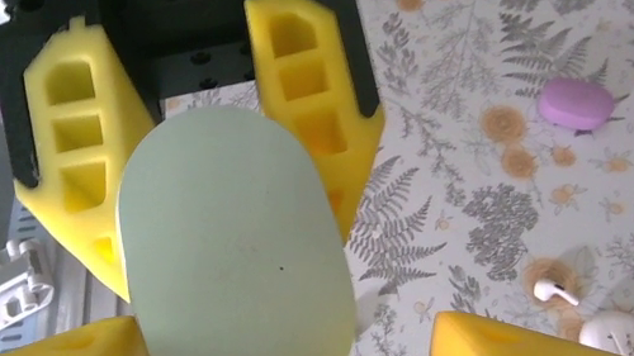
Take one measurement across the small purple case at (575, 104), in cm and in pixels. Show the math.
True size ≈ 4.5 cm
Opposite edges: (568, 128), (583, 80)
Size in pixels = √((583 − 568)² + (128 − 80)²) = 50 px
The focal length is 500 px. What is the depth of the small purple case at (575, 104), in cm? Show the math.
Depth = focal length × true size / size in pixels = 500 × 4.5 / 50 = 45.0 cm
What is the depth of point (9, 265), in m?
0.426
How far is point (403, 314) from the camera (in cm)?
38.9
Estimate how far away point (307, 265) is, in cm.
9.2
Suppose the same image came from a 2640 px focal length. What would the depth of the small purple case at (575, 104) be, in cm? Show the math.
Depth = focal length × true size / size in pixels = 2640 × 4.5 / 50 = 237.6 cm
